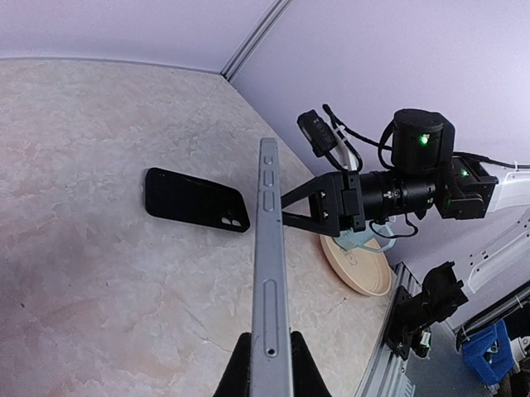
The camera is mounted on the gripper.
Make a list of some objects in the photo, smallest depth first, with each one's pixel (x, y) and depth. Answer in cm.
1. black phone case: [171, 195], 36.3 cm
2. light blue cup: [348, 240], 52.6 cm
3. beige plate: [366, 272], 54.7 cm
4. blue plastic bin: [473, 351], 57.0 cm

